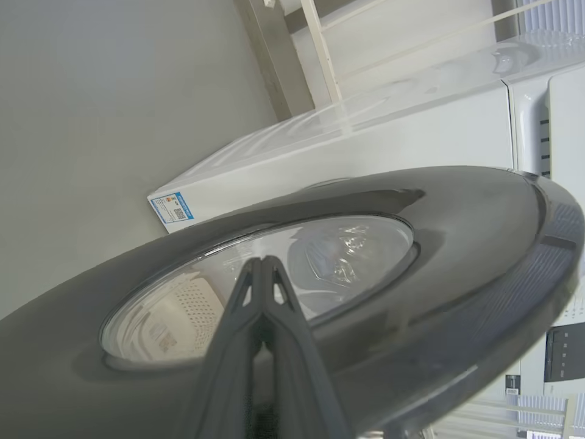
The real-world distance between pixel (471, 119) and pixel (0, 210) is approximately 68.7 cm.
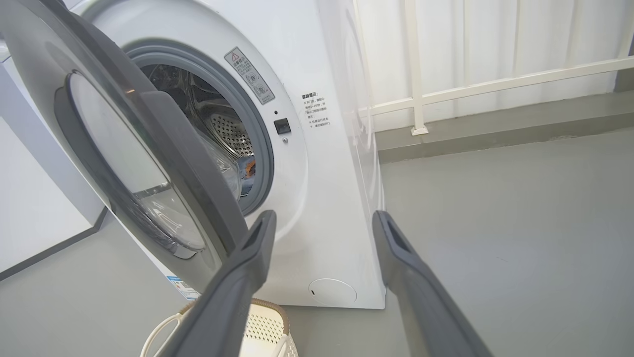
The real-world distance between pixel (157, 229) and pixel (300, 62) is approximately 42.9 cm.
